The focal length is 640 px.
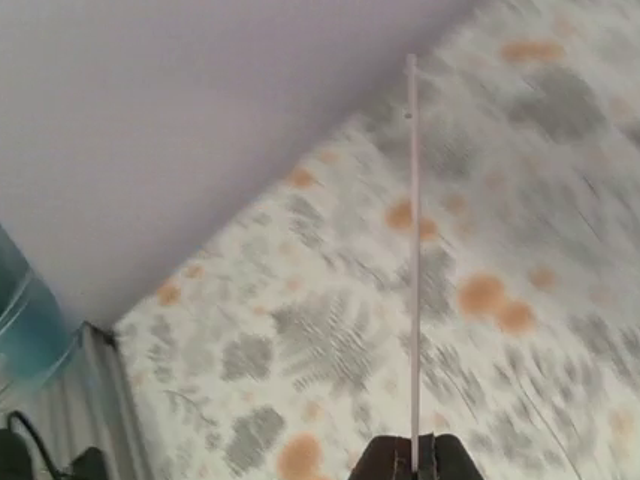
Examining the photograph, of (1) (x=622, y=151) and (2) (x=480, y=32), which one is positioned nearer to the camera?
(1) (x=622, y=151)

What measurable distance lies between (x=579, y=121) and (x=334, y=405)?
338 millimetres

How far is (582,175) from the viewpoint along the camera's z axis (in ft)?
1.730

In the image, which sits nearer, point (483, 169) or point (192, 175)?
point (483, 169)

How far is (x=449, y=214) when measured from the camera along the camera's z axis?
0.591 m

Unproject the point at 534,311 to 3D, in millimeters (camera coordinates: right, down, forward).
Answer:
(164, 55, 473)

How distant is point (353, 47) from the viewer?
0.794 metres

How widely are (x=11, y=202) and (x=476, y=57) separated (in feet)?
1.756

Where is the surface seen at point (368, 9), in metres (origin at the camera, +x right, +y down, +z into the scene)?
(0.062, -0.280, 0.779)

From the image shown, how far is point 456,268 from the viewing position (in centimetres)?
54.6

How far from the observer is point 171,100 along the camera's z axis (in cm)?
74.5

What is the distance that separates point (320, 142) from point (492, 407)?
1.561 ft

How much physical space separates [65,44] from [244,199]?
0.865 ft

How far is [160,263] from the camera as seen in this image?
0.829m

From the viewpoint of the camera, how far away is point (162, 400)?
25.99 inches

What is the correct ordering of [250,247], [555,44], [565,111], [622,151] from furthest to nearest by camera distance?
[250,247] > [555,44] > [565,111] > [622,151]

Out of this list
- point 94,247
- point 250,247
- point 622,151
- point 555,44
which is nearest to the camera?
point 622,151

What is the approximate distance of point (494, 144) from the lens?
0.617m

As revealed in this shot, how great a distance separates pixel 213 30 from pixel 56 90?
172 millimetres

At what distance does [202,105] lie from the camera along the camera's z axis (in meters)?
0.758

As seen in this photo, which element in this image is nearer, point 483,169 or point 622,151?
point 622,151

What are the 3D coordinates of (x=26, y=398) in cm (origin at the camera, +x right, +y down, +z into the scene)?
(-33.8, 18.5, 80.2)

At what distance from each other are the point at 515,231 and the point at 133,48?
0.443 meters
